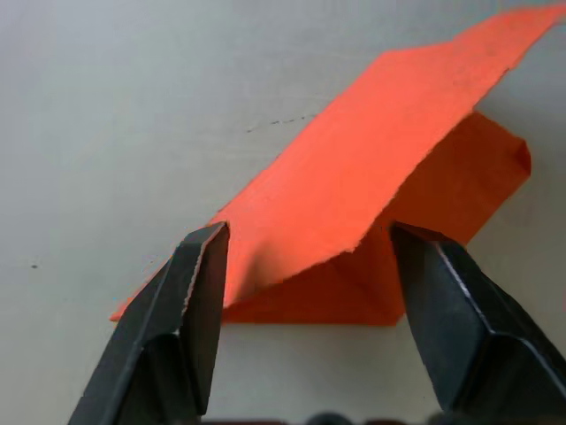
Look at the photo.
### What's the distance from my viewpoint to the surface at <441, 262>?
A. 7.1 centimetres B. 0.7 centimetres C. 3.3 centimetres D. 1.6 centimetres
A

### Of the surface at <301, 65> and the surface at <527, 153>, which one is farther from the camera?
A. the surface at <527, 153> B. the surface at <301, 65>
B

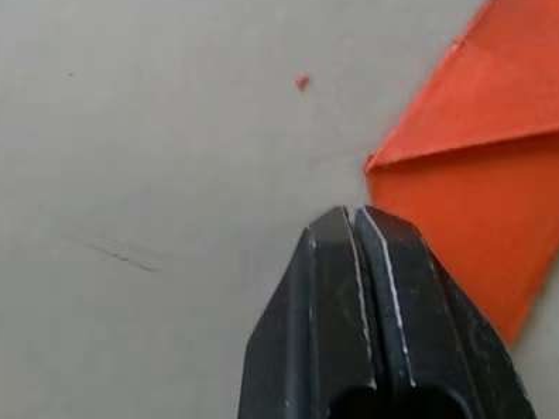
### What's the distance from my viewpoint to the surface at <83, 124>?
A. 11.2 centimetres B. 16.8 centimetres
A

### Of the surface at <417, 304> and the surface at <103, 209>, which one is farther from the camera?
A. the surface at <103, 209> B. the surface at <417, 304>
A

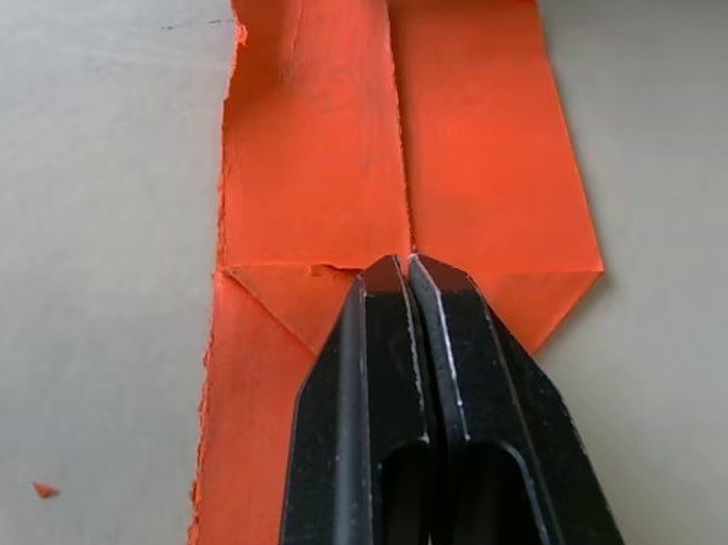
### What's the distance from my viewpoint to the surface at <93, 189>?
A. 19.6 centimetres B. 11.8 centimetres C. 7.1 centimetres D. 32.6 centimetres
B

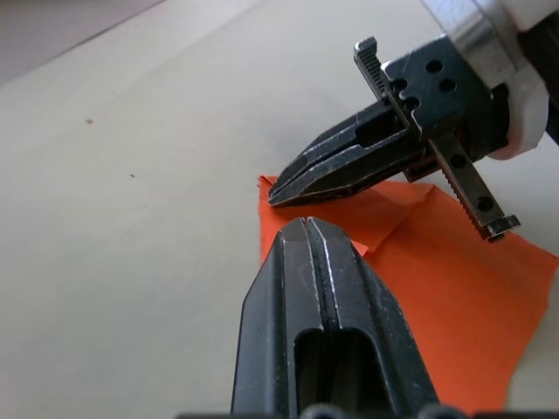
### What's the distance from my viewpoint to the surface at <268, 300>?
A. 6.4 centimetres B. 12.8 centimetres C. 18.0 centimetres D. 9.0 centimetres
A

